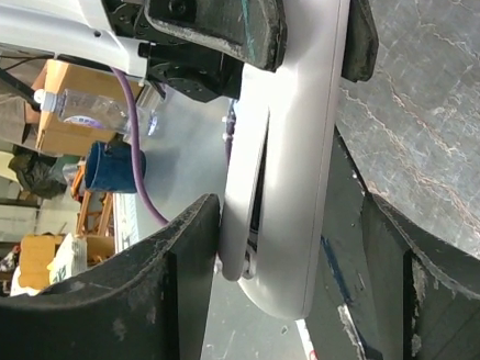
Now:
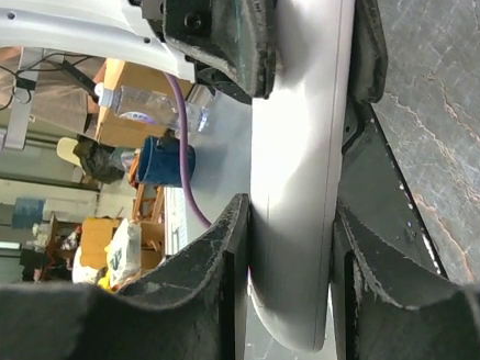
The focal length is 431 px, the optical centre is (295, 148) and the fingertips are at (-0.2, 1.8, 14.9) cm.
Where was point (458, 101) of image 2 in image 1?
[405, 91]
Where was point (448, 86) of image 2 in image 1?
[395, 77]
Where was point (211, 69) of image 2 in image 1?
[168, 64]
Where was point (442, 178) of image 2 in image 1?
[392, 164]
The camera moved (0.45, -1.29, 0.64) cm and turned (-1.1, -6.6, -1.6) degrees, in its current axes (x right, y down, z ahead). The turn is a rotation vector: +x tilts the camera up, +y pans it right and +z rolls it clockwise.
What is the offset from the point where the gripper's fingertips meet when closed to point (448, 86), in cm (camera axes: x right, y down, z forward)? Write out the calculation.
In image 1: (395, 77)
Lens distortion: small, but the parallax is too slight for a reliable depth
Estimated depth ≈ 32.9 cm
Right of the camera = (x - centre x) * depth / focal length = (448 - 295) * 32.9 / 431 = 11.7 cm
Down from the camera = (y - centre y) * depth / focal length = (86 - 148) * 32.9 / 431 = -4.7 cm
From the fingertips = (right, down, depth) - fingertips = (11.7, -4.7, 32.9) - (-0.2, 1.8, 14.9) = (11.9, -6.5, 18.0) cm
Would the fingertips close on that exact spot? no
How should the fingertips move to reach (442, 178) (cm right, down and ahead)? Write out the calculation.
In image 1: (392, 164)
Lens distortion: small
With the camera's turn undone = (392, 164) rotated by (1.1, 6.6, 1.6) degrees = (445, 160)
Parallax in y = 160 - 178 = -18 px
Pixels from centre = 160 - 148 = 12 px
Depth = (focal length * move down - pixels from centre * move ahead) / parallax = (431 * (-1.29) - 12 * 0.64) / (-18) = (-555.99 - 7.68) / (-18) = -563.67 / (-18) = 31.3 cm
Right of the camera = (x - centre x) * depth / focal length = (442 - 295) * 31.3 / 431 = 10.7 cm
Down from the camera = (y - centre y) * depth / focal length = (178 - 148) * 31.3 / 431 = 2.2 cm
From the fingertips = (right, down, depth) - fingertips = (10.7, 2.2, 31.3) - (-0.2, 1.8, 14.9) = (10.9, 0.4, 16.4) cm
Would the fingertips close on that exact spot? no
